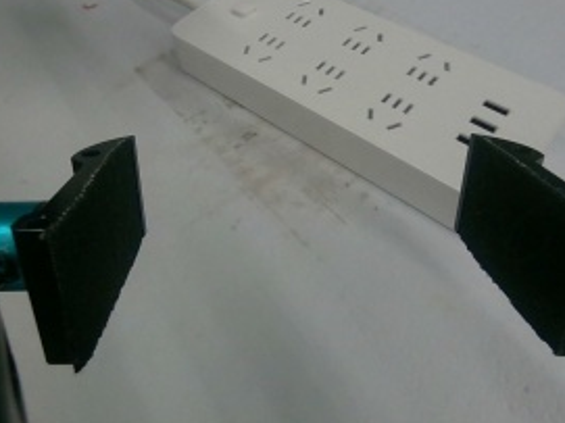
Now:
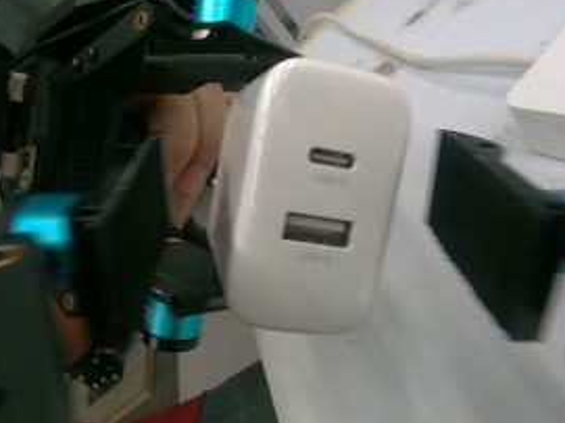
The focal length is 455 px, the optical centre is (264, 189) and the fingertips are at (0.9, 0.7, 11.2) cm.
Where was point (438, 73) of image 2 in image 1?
out of view
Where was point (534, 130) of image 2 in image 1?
[185, 56]
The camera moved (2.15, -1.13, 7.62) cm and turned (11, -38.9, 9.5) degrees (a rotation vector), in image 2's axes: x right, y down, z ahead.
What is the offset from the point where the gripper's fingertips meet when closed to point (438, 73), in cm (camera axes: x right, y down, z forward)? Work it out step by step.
In image 1: out of view, so can't triangulate
Depth by eye ≈ 29.6 cm
Right of the camera = (x - centre x) · depth / focal length = (438 - 264) · 29.6 / 455 = 11.3 cm
Down from the camera = (y - centre y) · depth / focal length = (73 - 189) · 29.6 / 455 = -7.5 cm
Offset = (right, down, depth) - fingertips = (11.3, -7.5, 29.6) - (0.9, 0.7, 11.2) = (10.4, -8.2, 18.4) cm
Between the fingers? no
